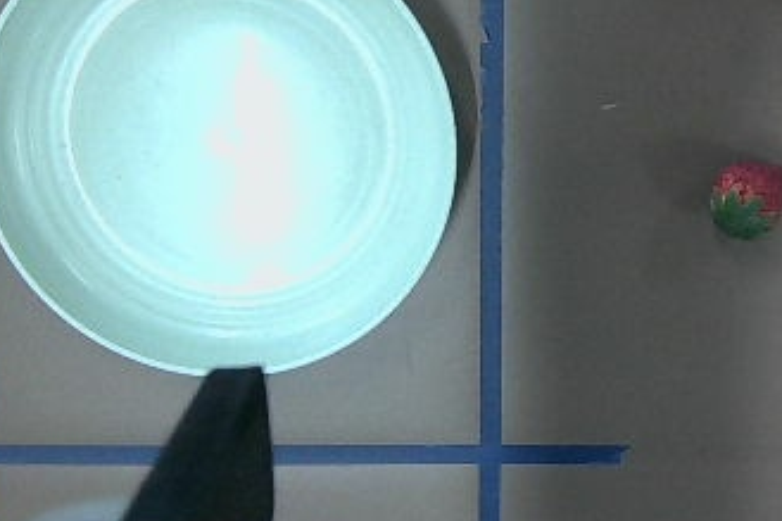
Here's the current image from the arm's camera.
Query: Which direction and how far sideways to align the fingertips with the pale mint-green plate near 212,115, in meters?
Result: Left 0.146 meters.
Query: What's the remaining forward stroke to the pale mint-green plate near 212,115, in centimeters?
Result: 30.3 centimeters.
